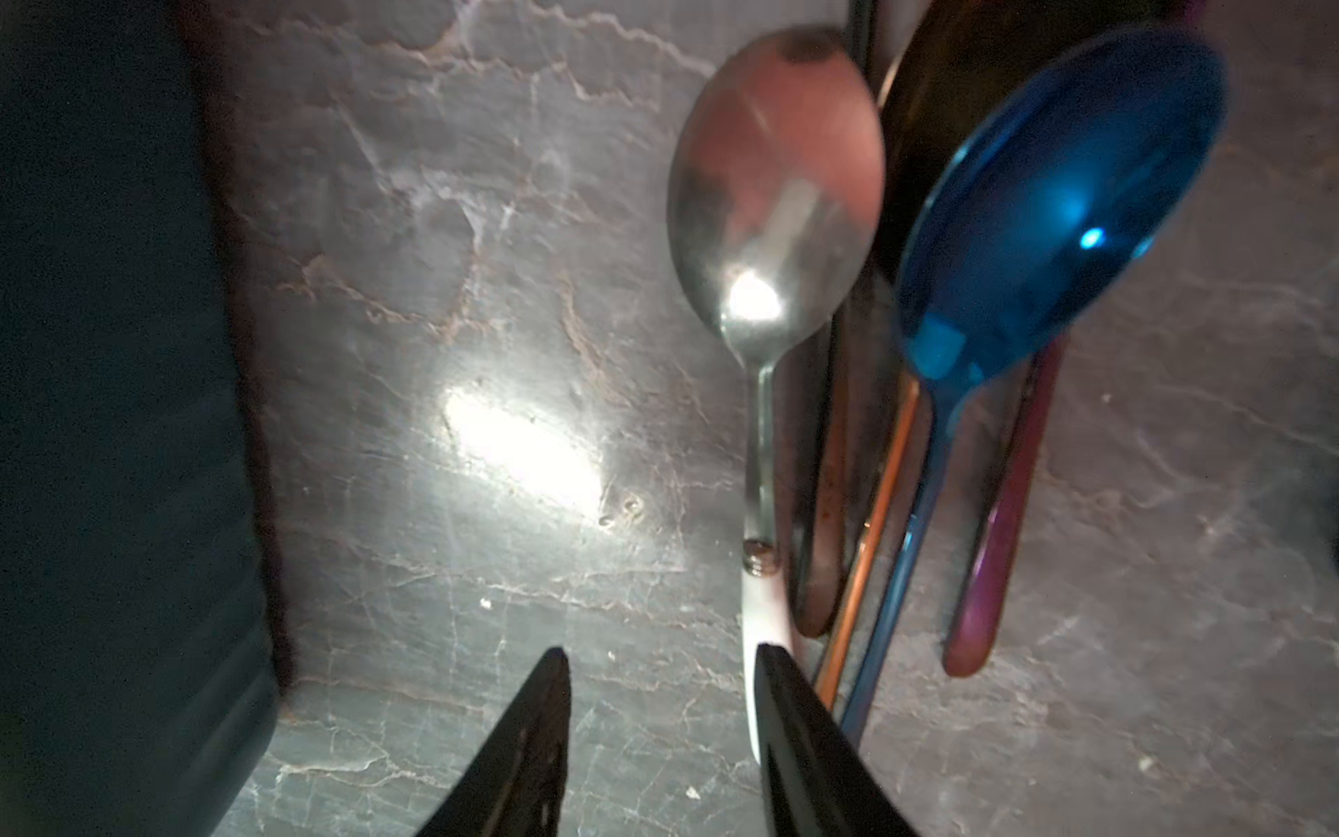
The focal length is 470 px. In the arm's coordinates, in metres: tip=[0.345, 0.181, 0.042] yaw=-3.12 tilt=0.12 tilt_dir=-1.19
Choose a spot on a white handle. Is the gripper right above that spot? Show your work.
White handle: pixel (766, 614)
Going straight down, the gripper lands at: (668, 571)
Gap right in the picture ≈ 0.023 m
Gap up in the picture ≈ 0.002 m
Picture right, in the arm's axes = (cos(yaw), sin(yaw)) = (cos(-3.12), sin(-3.12)) = (-1.000, -0.022)
Picture up, in the arm's axes = (-sin(yaw), cos(yaw)) = (0.022, -1.000)
Move = gap right * picture right + gap up * picture up = 0.023 * (-1.000, -0.022) + 0.002 * (0.022, -1.000) = (-0.023, -0.003) m
New position = tip + move = (0.345, 0.181) + (-0.023, -0.003) = (0.322, 0.178) m
Distance to move = sqrt((-0.023)^2 + (-0.003)^2) = 0.023 m
Lined up (within 0.02 m)? 0.023 >= 0.02, so no
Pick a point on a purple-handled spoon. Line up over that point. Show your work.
Purple-handled spoon: pixel (999, 522)
Going straight down, the gripper lands at: (668, 571)
Gap right in the picture ≈ 0.079 m
Gap up in the picture ≈ 0.018 m
Picture right, in the arm's axes = (cos(yaw), sin(yaw)) = (cos(-3.12), sin(-3.12)) = (-1.000, -0.022)
Picture up, in the arm's axes = (-sin(yaw), cos(yaw)) = (0.022, -1.000)
Move = gap right * picture right + gap up * picture up = 0.079 * (-1.000, -0.022) + 0.018 * (0.022, -1.000) = (-0.079, -0.020) m
New position = tip + move = (0.345, 0.181) + (-0.079, -0.020) = (0.266, 0.161) m
Distance to move = sqrt((-0.079)^2 + (-0.020)^2) = 0.081 m
Lined up already (within 0.02 m)? 0.081 >= 0.02, so no
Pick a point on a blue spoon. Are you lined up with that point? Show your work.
Blue spoon: pixel (1050, 196)
Going straight down, the gripper lands at: (668, 571)
Gap right in the picture ≈ 0.054 m
Gap up in the picture ≈ 0.084 m
Picture right, in the arm's axes = (cos(yaw), sin(yaw)) = (cos(-3.12), sin(-3.12)) = (-1.000, -0.022)
Picture up, in the arm's axes = (-sin(yaw), cos(yaw)) = (0.022, -1.000)
Move = gap right * picture right + gap up * picture up = 0.054 * (-1.000, -0.022) + 0.084 * (0.022, -1.000) = (-0.052, -0.085) m
New position = tip + move = (0.345, 0.181) + (-0.052, -0.085) = (0.293, 0.096) m
Distance to move = sqrt((-0.052)^2 + (-0.085)^2) = 0.100 m
Lined up (within 0.02 m)? 0.100 >= 0.02, so no
